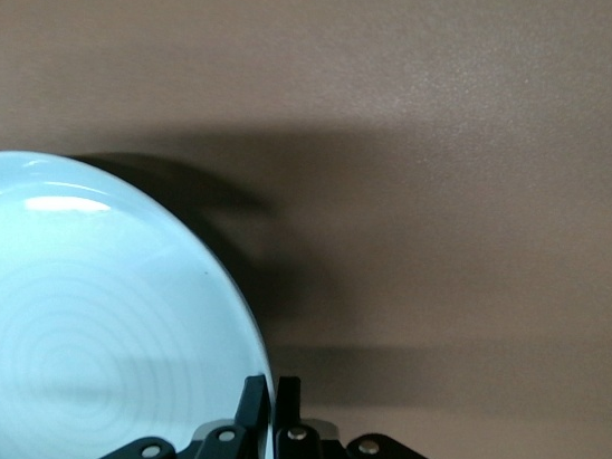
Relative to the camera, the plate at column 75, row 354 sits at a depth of 7 inches.
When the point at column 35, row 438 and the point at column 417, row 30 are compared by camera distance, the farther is the point at column 35, row 438.
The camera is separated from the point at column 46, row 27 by 6 inches.
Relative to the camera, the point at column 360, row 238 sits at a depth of 6 inches.
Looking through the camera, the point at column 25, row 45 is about 6 inches away.
